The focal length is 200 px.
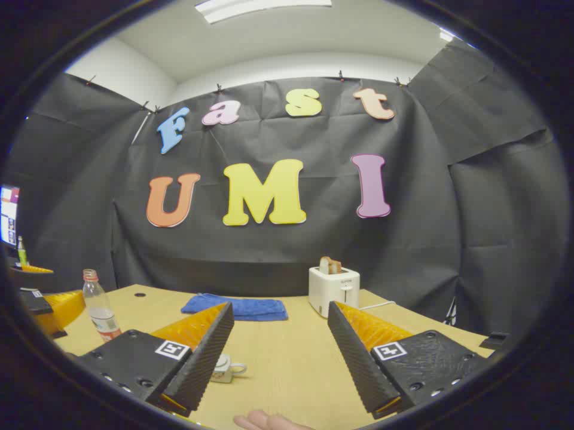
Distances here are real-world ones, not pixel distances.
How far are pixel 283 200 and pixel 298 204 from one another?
67 mm

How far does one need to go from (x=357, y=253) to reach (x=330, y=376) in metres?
0.61

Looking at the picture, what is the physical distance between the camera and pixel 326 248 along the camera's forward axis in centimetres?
80.1

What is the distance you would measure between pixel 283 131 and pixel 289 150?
0.13 meters

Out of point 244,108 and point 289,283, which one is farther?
point 244,108

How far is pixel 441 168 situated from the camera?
73.7cm

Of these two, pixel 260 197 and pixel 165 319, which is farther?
pixel 260 197

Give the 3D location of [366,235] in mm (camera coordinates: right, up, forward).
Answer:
(339, -92, 791)

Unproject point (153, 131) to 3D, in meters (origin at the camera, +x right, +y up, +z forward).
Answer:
(-0.879, 0.677, 0.998)

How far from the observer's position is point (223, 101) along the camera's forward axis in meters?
0.99

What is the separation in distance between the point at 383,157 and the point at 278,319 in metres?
0.88

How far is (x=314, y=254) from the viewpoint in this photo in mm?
804

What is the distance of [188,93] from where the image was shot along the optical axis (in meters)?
1.13

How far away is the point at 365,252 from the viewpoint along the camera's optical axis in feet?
2.59

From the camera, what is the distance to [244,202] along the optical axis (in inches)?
34.08

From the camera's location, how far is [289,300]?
80.5 cm

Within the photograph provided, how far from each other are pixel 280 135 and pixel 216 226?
581 mm

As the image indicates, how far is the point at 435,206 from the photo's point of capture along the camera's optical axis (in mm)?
731

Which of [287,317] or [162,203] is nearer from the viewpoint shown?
[287,317]

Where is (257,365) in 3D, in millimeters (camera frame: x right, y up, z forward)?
(-60, -361, 299)

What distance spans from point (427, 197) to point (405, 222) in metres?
0.19
